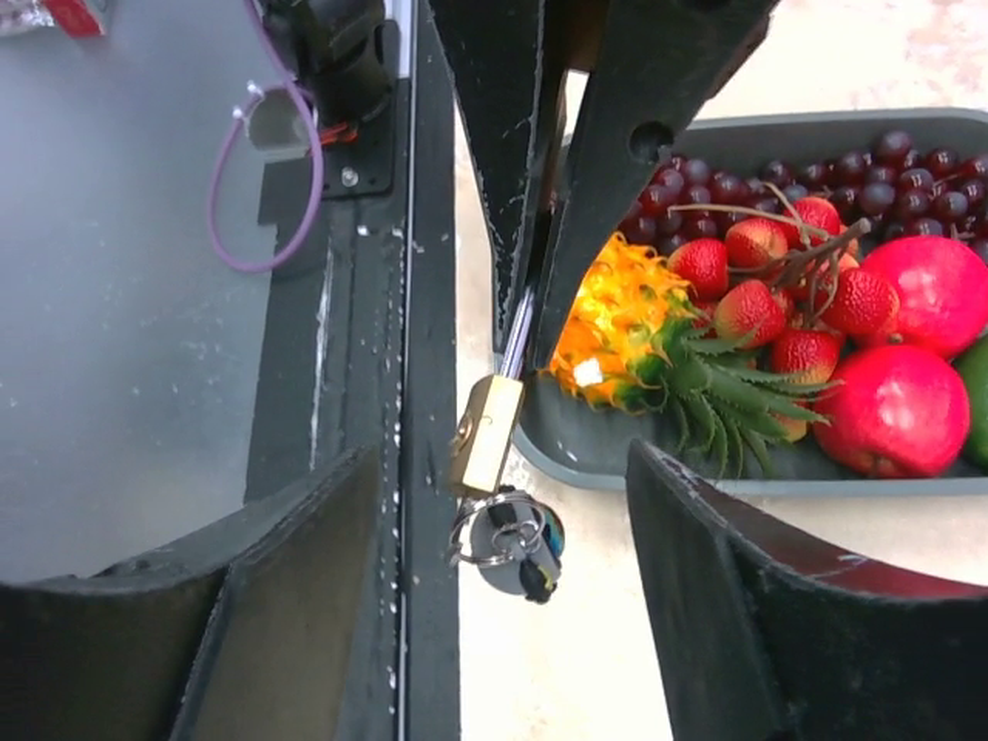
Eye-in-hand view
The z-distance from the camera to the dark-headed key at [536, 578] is 0.15 m.
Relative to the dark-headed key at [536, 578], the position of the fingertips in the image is higher.
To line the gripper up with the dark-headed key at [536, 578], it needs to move 0.01 m right.
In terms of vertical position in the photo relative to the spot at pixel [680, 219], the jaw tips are further down.
